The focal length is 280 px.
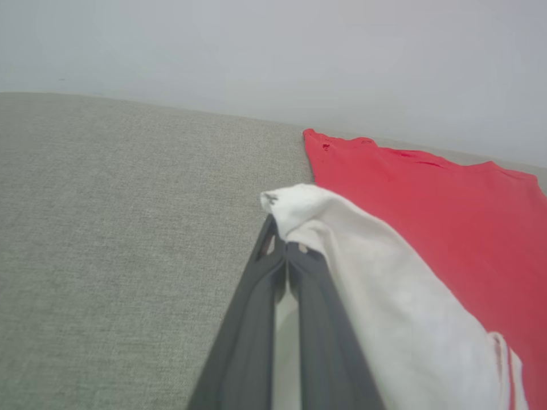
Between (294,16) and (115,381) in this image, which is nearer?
(115,381)

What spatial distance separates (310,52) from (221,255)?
416 mm

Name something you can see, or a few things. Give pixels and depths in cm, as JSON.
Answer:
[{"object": "pale wall", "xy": [280, 45], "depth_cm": 47.2}]

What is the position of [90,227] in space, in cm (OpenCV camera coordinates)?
(-13.6, 1.7, 22.0)

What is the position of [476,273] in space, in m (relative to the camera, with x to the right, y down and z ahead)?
(0.180, 0.061, 0.232)

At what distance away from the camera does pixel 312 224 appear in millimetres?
92

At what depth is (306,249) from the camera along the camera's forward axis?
84 millimetres

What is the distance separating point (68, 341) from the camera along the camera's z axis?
16.6 centimetres

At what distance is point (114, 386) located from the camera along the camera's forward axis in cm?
15.5

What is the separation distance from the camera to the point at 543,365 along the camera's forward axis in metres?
0.180

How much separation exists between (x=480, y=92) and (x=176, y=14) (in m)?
0.579

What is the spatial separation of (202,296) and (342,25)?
1.538 ft

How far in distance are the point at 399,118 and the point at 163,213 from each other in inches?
20.15

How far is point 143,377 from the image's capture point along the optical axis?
159 millimetres

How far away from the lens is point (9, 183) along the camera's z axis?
244mm

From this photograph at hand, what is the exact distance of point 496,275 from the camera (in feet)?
0.766

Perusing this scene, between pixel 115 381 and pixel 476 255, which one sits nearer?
pixel 115 381

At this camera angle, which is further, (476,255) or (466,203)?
(466,203)
